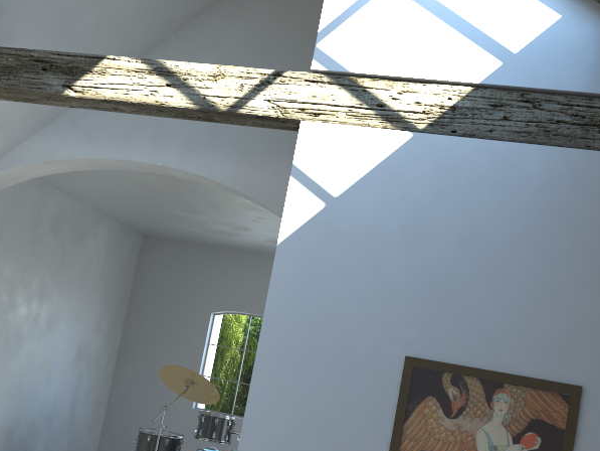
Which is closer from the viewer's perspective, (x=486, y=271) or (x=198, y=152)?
(x=486, y=271)

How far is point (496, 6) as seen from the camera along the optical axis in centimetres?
412

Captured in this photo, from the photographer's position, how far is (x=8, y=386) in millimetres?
8819

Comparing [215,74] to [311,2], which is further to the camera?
[311,2]

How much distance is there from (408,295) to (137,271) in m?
7.80

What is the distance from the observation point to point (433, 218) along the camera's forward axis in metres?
3.96

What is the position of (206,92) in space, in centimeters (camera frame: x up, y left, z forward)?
(65, 46, 438)

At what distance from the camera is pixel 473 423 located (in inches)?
146

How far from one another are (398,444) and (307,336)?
2.04ft

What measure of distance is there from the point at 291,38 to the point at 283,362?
252 centimetres

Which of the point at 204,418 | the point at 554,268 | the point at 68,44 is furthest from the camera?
the point at 204,418

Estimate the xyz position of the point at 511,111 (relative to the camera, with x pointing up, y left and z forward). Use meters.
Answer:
(0.50, -0.93, 4.01)

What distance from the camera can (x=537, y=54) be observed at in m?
4.02

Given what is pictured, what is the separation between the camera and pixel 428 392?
379 centimetres

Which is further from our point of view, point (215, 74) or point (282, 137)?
point (282, 137)

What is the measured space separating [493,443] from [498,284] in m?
0.67

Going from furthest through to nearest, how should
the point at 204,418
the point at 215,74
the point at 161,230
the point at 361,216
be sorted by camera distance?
the point at 161,230, the point at 204,418, the point at 215,74, the point at 361,216

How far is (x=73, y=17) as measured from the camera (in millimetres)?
5277

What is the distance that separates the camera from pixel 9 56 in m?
4.71

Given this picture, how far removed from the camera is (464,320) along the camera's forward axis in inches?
151

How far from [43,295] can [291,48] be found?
478 centimetres

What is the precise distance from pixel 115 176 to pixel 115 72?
3636 millimetres

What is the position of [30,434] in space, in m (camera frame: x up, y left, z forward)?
(-2.22, 2.87, 9.33)
